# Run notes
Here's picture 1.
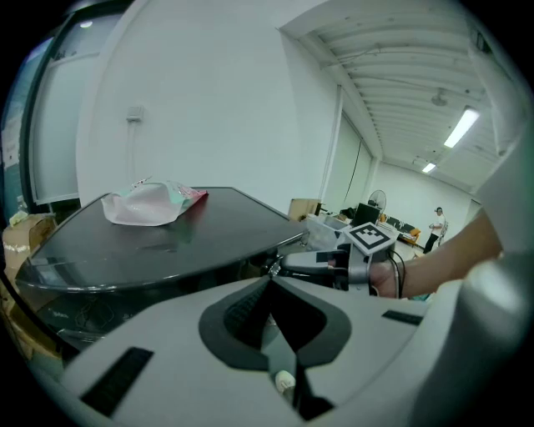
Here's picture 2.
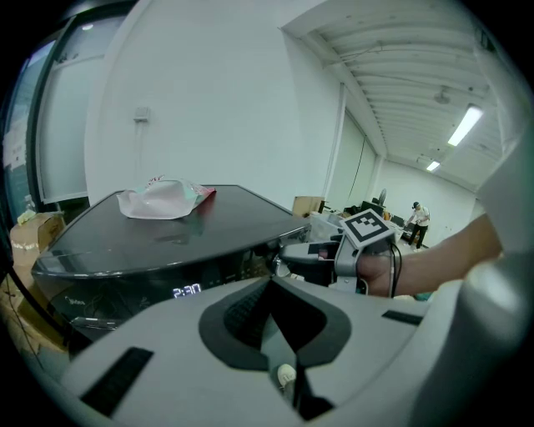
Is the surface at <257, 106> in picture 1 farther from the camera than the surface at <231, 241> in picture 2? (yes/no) Yes
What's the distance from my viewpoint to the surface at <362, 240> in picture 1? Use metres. 0.164 metres
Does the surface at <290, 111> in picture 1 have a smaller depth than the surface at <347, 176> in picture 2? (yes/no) Yes
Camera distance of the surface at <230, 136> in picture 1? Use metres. 0.748 metres
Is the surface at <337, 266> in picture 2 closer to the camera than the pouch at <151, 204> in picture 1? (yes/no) Yes
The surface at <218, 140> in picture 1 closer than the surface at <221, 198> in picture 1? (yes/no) No
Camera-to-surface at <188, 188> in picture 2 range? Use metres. 0.220 metres
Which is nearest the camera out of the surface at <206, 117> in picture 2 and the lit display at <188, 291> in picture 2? The lit display at <188, 291> in picture 2
